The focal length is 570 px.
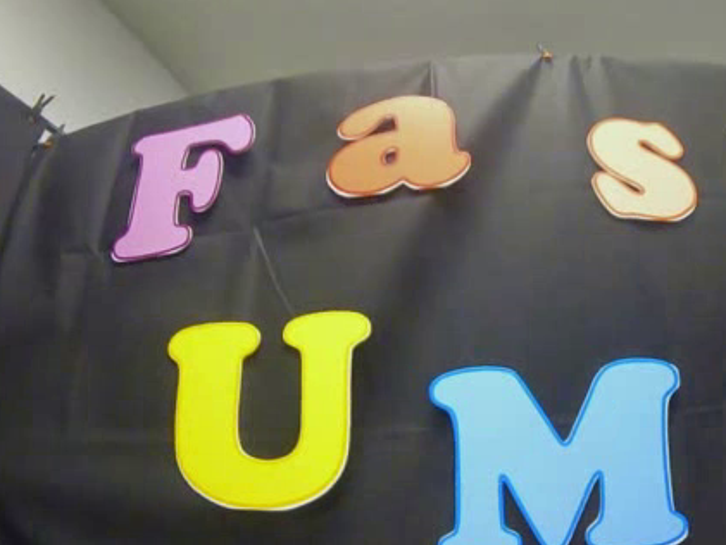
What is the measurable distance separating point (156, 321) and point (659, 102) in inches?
39.51

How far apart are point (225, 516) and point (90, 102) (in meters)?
1.88

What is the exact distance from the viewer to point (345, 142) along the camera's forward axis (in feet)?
3.20

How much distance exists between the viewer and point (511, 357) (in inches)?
29.67

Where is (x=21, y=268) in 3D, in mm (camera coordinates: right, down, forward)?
(-681, -55, 952)

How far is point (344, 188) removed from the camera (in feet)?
3.04

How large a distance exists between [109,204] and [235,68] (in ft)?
5.52

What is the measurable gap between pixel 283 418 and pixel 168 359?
0.752ft

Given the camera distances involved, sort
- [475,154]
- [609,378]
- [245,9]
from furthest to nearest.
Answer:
[245,9] > [475,154] > [609,378]

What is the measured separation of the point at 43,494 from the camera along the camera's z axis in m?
0.73

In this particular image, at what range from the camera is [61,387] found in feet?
2.74

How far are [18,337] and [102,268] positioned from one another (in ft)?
0.71

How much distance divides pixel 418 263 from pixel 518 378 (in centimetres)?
24.9

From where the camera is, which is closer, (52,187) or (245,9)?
(52,187)

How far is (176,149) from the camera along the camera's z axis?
3.395 feet

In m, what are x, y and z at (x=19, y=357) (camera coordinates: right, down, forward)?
(-0.633, 0.129, 0.860)

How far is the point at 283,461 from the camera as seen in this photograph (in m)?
0.75

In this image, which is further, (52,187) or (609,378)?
(52,187)

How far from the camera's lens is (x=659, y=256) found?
0.77 m

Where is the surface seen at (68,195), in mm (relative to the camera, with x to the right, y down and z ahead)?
(-610, -214, 1023)

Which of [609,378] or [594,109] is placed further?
[594,109]

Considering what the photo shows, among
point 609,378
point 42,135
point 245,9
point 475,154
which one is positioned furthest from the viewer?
point 245,9

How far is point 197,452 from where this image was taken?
30.58 inches
